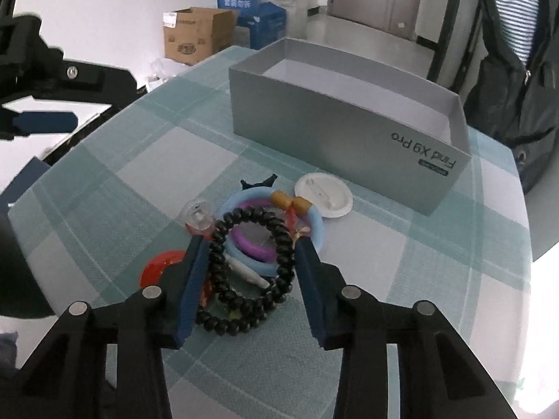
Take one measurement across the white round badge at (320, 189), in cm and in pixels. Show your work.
Physical span ≈ 4.3 cm
Edge pixels: (303, 175), (349, 212)
Span in pixels = √((349 − 303)² + (212 − 175)²) = 59 px
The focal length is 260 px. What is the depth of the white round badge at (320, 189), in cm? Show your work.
Depth = focal length × physical span / span in pixels = 260 × 4.3 / 59 = 18.9 cm
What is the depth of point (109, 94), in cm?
10.3
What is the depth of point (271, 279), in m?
0.124
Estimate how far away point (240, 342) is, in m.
0.114
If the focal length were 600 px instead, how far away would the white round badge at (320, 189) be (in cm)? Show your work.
Depth = focal length × physical span / span in pixels = 600 × 4.3 / 59 = 43.7 cm
